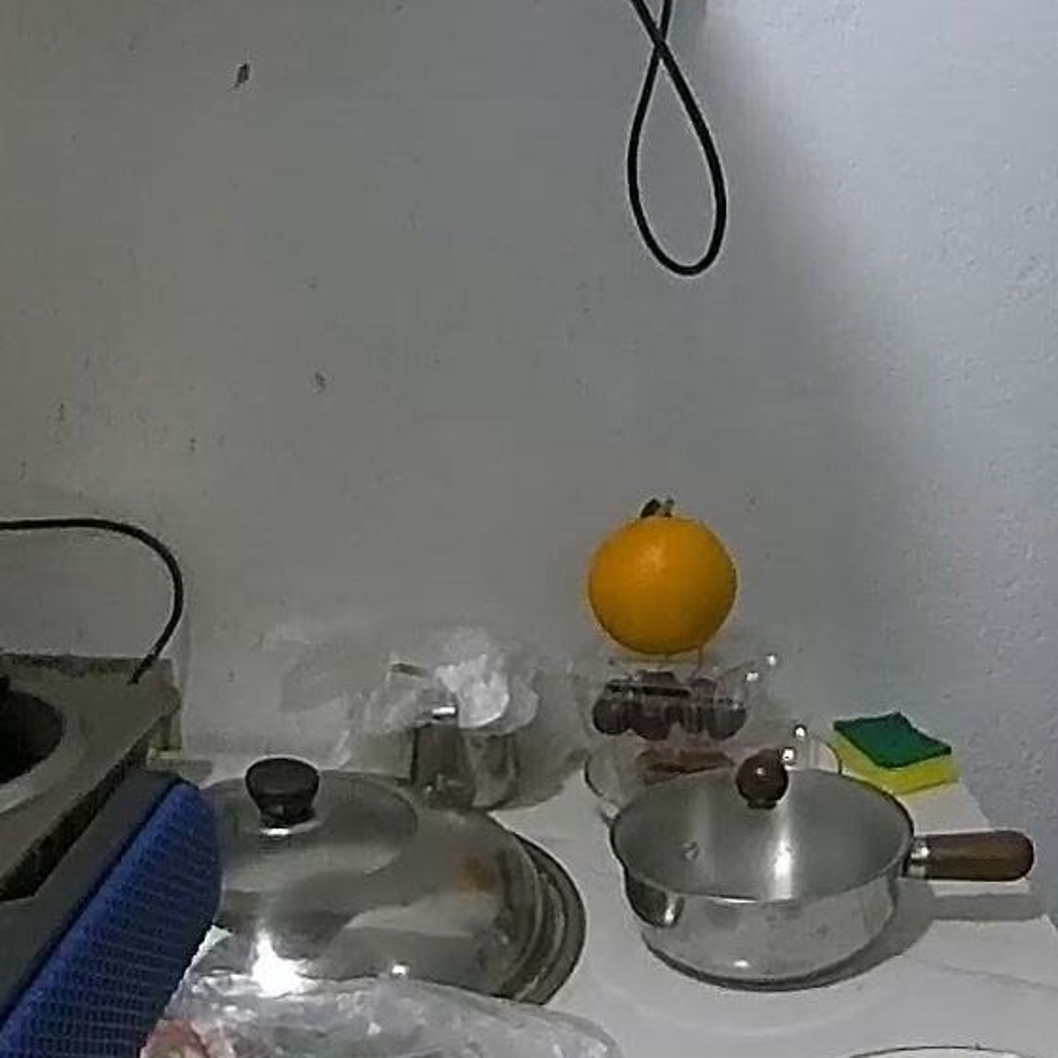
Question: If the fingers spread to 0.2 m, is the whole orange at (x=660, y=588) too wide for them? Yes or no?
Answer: No.

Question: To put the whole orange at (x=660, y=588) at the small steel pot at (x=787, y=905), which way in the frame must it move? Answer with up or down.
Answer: Down.

